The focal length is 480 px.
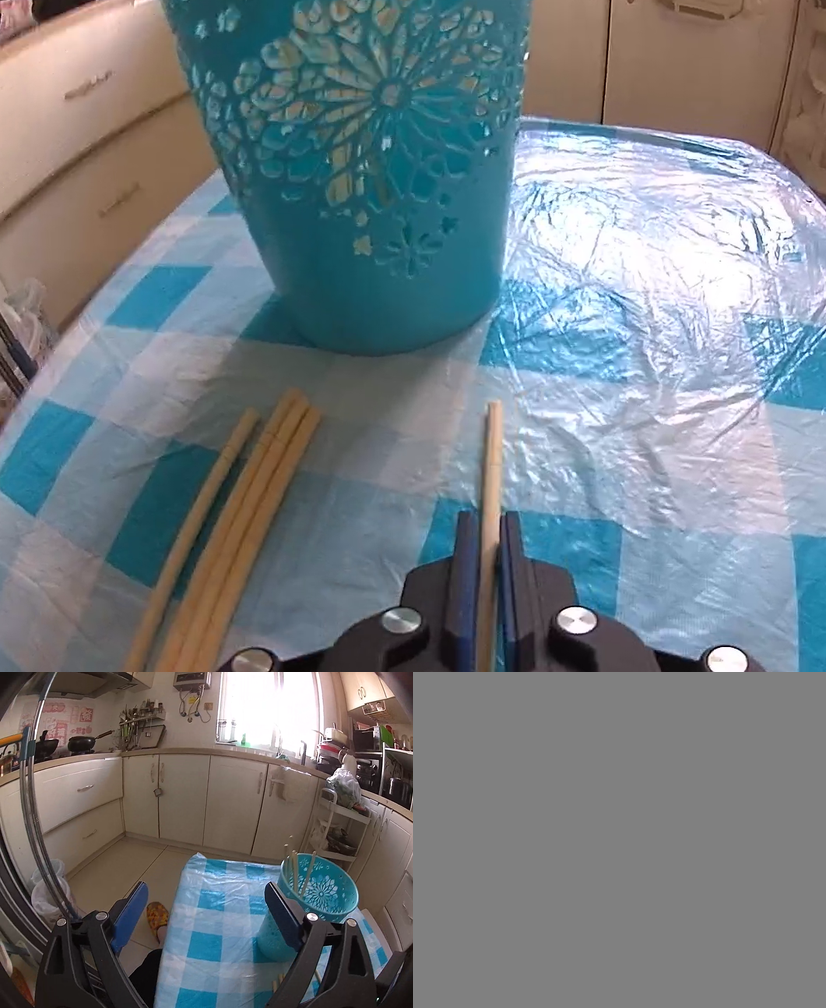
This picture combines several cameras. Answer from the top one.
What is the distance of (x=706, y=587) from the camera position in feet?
0.319

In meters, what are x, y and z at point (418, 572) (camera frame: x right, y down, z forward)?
(0.000, 0.049, 0.092)

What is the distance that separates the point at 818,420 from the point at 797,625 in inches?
3.29

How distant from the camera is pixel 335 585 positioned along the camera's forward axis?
0.118 metres

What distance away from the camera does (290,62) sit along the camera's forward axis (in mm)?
109

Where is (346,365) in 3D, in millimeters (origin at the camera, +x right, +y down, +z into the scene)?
(-26, 11, 185)

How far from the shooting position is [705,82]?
2.360 feet

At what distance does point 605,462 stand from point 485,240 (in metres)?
0.089

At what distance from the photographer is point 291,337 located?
0.669 feet

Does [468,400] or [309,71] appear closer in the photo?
[309,71]

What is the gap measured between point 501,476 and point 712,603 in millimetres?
73

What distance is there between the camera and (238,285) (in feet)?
0.799

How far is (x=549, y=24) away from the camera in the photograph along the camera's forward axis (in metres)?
0.797

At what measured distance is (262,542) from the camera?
0.131 metres

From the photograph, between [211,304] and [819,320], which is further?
[211,304]

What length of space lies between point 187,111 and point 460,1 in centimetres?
139.9

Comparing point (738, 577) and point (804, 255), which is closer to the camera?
point (738, 577)

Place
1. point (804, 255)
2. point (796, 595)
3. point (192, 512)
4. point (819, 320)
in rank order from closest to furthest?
point (796, 595) < point (192, 512) < point (819, 320) < point (804, 255)

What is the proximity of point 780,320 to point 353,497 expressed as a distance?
0.196 metres

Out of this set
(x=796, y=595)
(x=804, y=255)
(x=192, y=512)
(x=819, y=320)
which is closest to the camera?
(x=796, y=595)

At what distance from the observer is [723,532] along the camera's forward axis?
0.354 ft

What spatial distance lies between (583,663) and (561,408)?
0.101 metres

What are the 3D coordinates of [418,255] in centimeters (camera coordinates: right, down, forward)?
(0.1, -2.7, 15.9)
